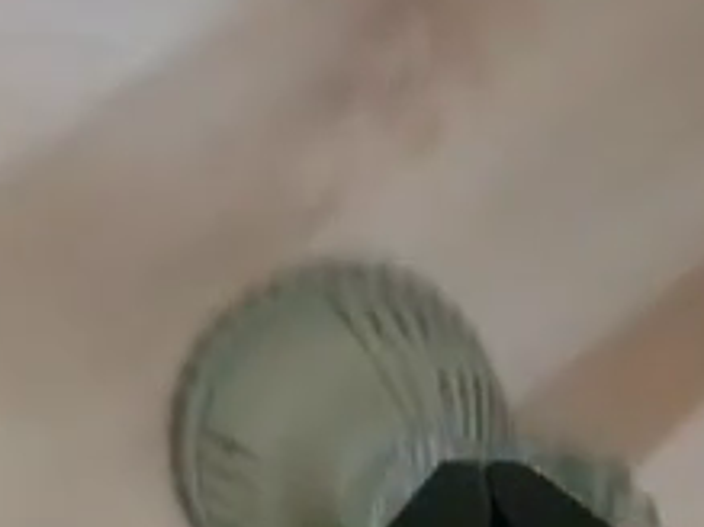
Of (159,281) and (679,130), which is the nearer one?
(159,281)

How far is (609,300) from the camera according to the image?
237 millimetres

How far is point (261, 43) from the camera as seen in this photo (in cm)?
20.9

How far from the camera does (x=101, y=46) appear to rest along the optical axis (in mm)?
201

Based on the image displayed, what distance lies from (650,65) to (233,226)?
0.101 m

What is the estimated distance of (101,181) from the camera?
20.3 cm

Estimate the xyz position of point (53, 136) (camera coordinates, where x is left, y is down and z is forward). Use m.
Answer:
(0.056, -0.024, 0.199)

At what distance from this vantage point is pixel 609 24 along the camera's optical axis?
9.09 inches

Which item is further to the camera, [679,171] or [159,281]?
[679,171]

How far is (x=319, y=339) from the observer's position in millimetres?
218

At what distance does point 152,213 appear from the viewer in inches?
8.11

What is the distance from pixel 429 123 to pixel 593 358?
67 mm

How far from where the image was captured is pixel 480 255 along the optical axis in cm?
22.7

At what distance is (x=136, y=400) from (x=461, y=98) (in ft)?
0.301

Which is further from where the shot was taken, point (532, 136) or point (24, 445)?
point (532, 136)

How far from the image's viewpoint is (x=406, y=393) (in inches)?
8.83

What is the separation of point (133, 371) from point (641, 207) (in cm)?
11.9

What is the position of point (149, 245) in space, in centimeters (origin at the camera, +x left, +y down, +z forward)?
(3.9, -0.3, 20.6)

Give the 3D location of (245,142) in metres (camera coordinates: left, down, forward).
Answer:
(0.021, -0.024, 0.210)

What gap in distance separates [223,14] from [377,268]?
0.059 metres

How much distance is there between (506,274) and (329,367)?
0.045 meters
